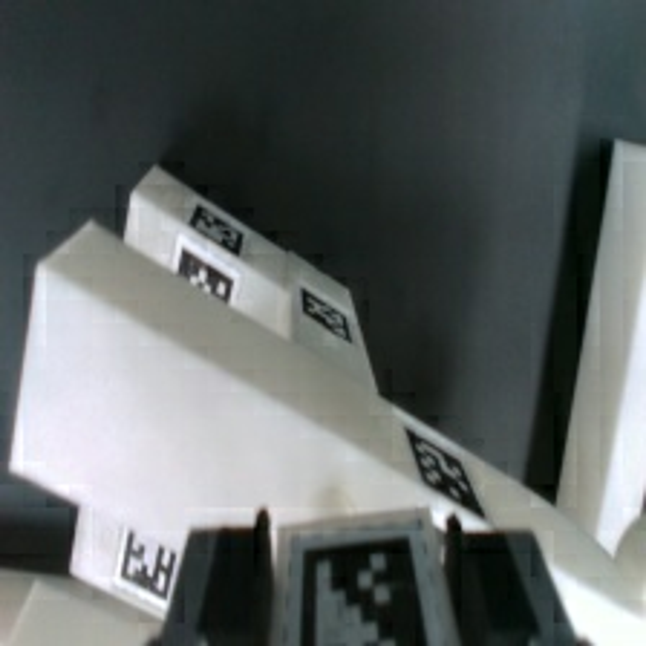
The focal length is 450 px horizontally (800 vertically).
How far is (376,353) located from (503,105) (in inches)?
3.33

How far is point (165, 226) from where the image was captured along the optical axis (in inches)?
6.43

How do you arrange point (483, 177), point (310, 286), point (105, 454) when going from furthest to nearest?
point (483, 177)
point (310, 286)
point (105, 454)

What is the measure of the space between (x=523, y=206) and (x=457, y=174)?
3.4 centimetres

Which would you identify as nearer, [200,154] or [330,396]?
[330,396]

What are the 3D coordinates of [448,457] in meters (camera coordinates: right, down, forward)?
(0.036, 0.023, 0.136)

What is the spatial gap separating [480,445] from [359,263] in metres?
0.083

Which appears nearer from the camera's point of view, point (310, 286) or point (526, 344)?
point (310, 286)

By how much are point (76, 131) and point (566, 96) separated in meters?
0.212

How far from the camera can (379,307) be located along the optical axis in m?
0.213

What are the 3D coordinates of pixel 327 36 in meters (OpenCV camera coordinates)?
(0.000, -0.067, 0.192)

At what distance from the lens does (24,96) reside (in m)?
0.183

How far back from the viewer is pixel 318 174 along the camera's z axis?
200 mm

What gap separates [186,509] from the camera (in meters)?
0.109

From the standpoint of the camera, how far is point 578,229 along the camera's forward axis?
21.7 cm

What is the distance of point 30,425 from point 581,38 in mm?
222

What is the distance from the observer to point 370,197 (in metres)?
0.204

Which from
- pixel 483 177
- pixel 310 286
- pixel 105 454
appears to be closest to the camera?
pixel 105 454

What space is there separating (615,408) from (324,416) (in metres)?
0.162

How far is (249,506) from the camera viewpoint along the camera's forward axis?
11.1 centimetres

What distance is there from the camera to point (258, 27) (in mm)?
188

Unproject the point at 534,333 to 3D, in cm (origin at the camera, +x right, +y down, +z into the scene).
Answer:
(10.1, 0.4, 22.4)

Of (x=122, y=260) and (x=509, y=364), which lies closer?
(x=122, y=260)
